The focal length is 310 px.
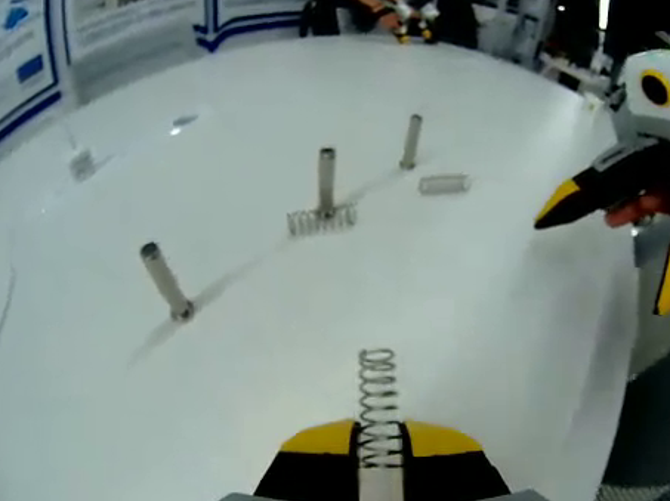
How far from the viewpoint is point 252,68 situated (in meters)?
0.643

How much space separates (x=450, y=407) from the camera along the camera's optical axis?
0.147 m

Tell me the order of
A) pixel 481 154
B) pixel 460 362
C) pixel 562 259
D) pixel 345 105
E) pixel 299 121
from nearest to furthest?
1. pixel 460 362
2. pixel 562 259
3. pixel 481 154
4. pixel 299 121
5. pixel 345 105

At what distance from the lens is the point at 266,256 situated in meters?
0.222

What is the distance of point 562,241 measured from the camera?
0.247 metres

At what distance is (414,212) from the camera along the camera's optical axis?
262mm

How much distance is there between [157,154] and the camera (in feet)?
1.112

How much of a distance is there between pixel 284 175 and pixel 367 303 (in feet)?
0.534

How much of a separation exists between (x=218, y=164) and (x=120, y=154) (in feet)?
0.607

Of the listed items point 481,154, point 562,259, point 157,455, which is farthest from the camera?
point 481,154

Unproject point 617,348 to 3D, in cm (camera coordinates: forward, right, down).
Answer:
(16.3, 22.1, 7.3)

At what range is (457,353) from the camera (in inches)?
6.68

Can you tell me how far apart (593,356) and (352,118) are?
390 millimetres

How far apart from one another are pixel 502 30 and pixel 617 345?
2.662 meters

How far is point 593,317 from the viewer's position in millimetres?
185

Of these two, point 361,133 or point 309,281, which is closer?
point 309,281

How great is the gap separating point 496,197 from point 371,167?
0.132m

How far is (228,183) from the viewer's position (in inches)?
11.25

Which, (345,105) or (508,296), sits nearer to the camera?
(508,296)

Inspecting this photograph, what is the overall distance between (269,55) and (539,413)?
0.967 meters

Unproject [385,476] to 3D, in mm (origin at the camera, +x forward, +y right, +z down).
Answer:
(122, 21, 109)

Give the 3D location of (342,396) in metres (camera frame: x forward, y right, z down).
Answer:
(0.153, 0.003, 0.077)

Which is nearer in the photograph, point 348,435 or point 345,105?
point 348,435
